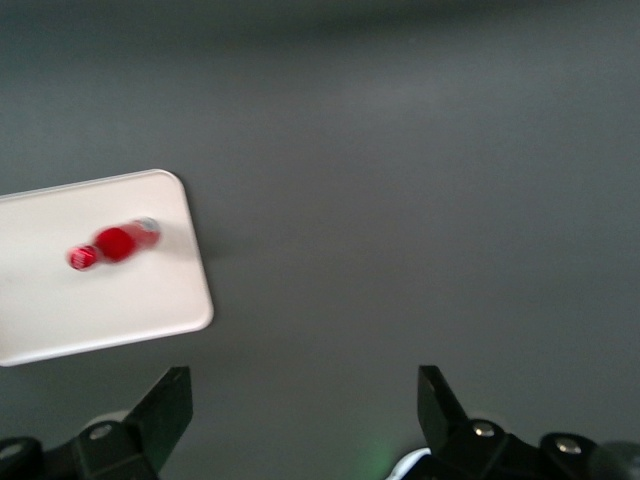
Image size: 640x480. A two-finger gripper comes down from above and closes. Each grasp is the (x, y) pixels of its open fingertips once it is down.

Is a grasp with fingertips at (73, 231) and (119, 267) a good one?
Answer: Yes

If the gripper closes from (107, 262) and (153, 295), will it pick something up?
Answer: No

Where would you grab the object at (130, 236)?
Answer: [[93, 232], [112, 268]]

